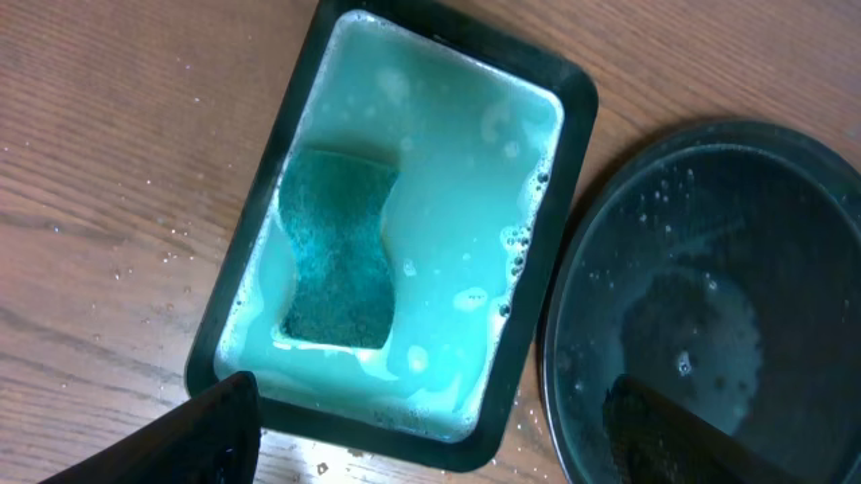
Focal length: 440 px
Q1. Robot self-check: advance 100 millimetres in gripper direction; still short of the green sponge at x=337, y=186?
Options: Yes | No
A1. Yes

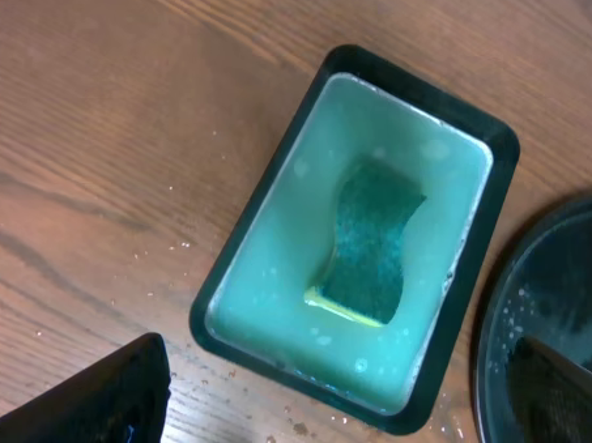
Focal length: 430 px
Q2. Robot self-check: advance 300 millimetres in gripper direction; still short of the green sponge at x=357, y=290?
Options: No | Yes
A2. No

